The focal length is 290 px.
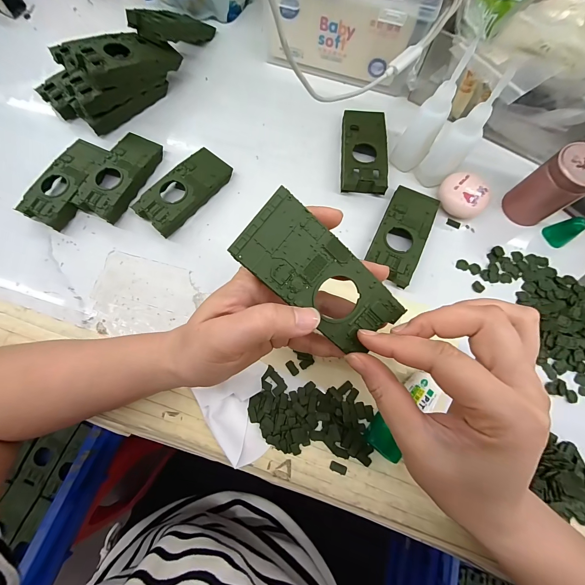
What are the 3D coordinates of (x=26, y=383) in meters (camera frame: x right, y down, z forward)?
(-0.186, 0.063, 0.184)

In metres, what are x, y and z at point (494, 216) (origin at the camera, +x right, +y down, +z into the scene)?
(0.211, -0.079, 0.324)

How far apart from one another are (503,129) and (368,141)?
0.479 ft

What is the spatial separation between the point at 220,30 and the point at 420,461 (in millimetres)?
520

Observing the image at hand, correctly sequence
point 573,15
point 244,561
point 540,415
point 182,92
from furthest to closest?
point 182,92 → point 573,15 → point 244,561 → point 540,415

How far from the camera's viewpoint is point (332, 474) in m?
0.240

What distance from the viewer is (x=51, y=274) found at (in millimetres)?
283

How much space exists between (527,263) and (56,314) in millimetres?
474

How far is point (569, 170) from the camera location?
267 millimetres

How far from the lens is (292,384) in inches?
10.30

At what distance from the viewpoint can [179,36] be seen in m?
0.340

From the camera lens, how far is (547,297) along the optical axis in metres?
0.295

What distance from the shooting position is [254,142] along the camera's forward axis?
1.130 feet

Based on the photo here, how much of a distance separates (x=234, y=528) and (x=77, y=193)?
39.6cm

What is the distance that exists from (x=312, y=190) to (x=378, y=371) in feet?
0.740

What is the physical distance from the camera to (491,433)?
13.2 cm

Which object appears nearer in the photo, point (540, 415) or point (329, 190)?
point (540, 415)

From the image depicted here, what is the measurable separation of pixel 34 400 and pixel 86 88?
32.0cm

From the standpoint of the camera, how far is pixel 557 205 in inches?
11.54

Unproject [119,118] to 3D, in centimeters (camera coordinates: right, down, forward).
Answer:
(-20.3, -20.2, 33.5)

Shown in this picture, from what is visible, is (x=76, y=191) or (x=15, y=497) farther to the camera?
(x=15, y=497)

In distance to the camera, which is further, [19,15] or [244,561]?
[19,15]

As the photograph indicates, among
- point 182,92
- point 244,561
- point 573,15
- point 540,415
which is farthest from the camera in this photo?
point 182,92
